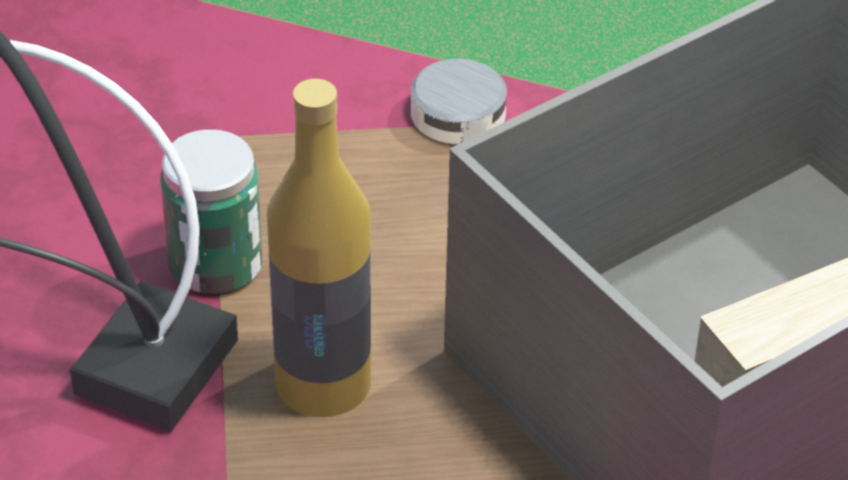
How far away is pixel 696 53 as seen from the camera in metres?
1.708

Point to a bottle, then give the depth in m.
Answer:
(320,268), 1.587 m

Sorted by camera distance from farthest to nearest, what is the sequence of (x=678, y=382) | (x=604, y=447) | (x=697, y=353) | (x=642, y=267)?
(x=642, y=267) → (x=697, y=353) → (x=604, y=447) → (x=678, y=382)

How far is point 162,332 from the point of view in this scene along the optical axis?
1707 millimetres

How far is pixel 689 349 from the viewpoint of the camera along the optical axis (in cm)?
175.6

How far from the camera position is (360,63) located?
201.2 cm

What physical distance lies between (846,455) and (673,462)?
0.161 meters

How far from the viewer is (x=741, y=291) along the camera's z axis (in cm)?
180.3

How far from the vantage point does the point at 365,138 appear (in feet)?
6.353

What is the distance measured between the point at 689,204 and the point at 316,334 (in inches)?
14.82

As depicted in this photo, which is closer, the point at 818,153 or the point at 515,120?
the point at 515,120

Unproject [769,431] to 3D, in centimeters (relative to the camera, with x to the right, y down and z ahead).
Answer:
(23.8, 13.2, 150.0)

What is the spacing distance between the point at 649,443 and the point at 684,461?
3.8 centimetres

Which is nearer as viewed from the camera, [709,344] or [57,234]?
[709,344]

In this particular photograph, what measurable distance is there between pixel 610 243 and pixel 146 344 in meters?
0.389

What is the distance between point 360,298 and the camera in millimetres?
1632

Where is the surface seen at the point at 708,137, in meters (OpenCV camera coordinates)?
(0.234, -0.084, 1.791)

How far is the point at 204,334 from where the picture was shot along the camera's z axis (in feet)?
5.641
